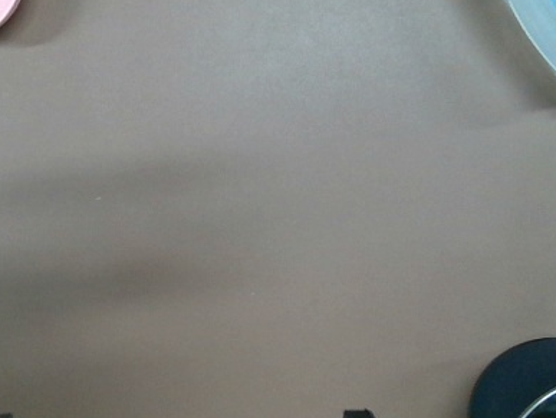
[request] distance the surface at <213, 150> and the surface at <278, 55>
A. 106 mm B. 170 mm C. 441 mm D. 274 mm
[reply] A.
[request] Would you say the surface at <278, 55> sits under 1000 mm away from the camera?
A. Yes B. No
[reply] A.
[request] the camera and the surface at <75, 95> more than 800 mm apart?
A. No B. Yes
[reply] A.
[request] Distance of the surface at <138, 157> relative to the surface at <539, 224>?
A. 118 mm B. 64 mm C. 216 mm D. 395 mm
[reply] D.
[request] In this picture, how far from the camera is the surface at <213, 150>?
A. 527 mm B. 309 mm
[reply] A.
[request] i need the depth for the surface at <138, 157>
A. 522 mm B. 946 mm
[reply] A.
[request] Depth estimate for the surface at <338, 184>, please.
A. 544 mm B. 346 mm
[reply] A.
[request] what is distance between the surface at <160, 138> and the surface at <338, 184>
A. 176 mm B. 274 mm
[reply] A.
